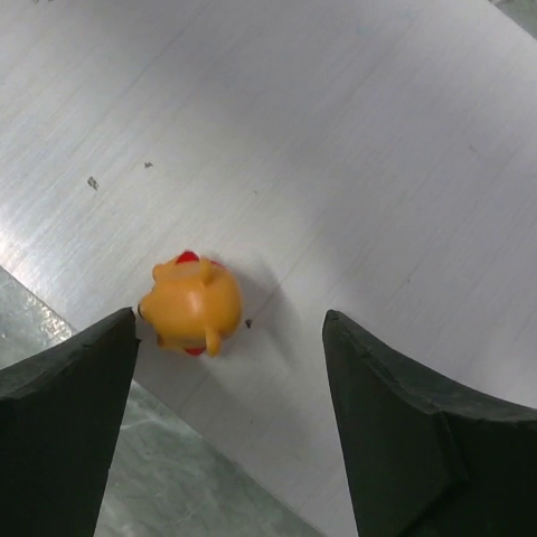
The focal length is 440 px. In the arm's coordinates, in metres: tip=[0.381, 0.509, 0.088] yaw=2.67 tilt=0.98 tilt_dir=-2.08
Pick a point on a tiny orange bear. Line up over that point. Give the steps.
Tiny orange bear: pixel (192, 304)
Where the gripper would land: (228, 320)
Gap right in the image ≈ -0.012 m
Gap up in the image ≈ 0.005 m
Image right, in the arm's axes = (cos(yaw), sin(yaw)) = (cos(2.67), sin(2.67)) = (-0.891, 0.454)
Image up, in the arm's axes = (-sin(yaw), cos(yaw)) = (-0.454, -0.891)
Move = gap right * image right + gap up * image up = -0.012 * (-0.891, 0.454) + 0.005 * (-0.454, -0.891) = (0.008, -0.010) m
Target = tip + move = (0.381, 0.509) + (0.008, -0.010) = (0.389, 0.499) m
Distance to move = sqrt(0.008^2 + (-0.010)^2) = 0.013 m
Lined up before moving (within 0.02 m)? 0.013 < 0.02, so yes
